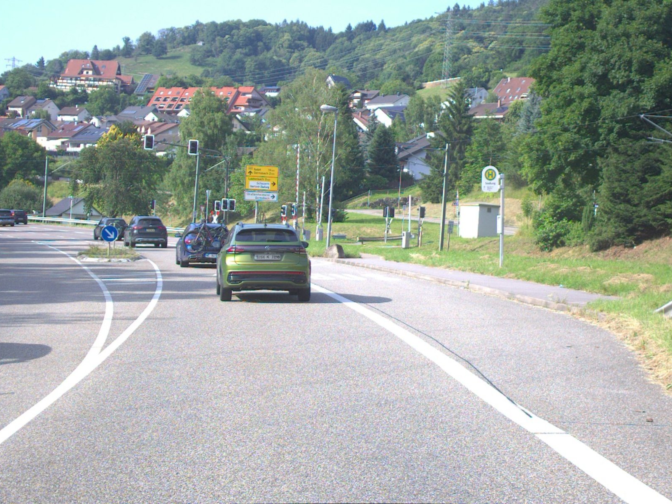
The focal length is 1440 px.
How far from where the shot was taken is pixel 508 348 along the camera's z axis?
59.1 feet

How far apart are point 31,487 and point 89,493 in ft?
1.22

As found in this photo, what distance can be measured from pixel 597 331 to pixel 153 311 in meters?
7.33

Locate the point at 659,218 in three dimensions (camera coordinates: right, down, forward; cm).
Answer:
(1781, -183, 7927)

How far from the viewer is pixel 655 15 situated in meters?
79.9

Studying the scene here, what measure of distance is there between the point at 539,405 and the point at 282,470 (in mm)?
4147

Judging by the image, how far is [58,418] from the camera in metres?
11.3

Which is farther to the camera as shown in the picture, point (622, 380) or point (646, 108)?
point (646, 108)

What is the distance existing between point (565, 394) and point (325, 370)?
2.78 metres

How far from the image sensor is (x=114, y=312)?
2377 cm

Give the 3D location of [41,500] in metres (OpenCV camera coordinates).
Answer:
(-1.64, 1.37, 8.03)

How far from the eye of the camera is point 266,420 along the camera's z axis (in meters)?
11.2

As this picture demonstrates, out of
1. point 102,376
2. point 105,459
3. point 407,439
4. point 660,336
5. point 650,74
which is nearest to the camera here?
point 105,459

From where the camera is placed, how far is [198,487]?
8385mm

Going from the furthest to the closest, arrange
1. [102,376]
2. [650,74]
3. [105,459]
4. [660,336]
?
[650,74]
[660,336]
[102,376]
[105,459]

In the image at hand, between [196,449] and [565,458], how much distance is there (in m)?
2.48

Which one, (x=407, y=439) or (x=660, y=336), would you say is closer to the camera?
(x=407, y=439)

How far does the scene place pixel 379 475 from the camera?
29.2 ft

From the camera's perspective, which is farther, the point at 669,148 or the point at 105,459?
the point at 669,148

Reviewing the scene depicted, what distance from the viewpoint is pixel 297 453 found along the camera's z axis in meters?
9.66

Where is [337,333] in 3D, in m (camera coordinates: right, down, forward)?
(0.02, 1.11, 19.65)

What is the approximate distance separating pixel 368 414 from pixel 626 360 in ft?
19.4

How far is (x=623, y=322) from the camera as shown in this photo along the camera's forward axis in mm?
22307
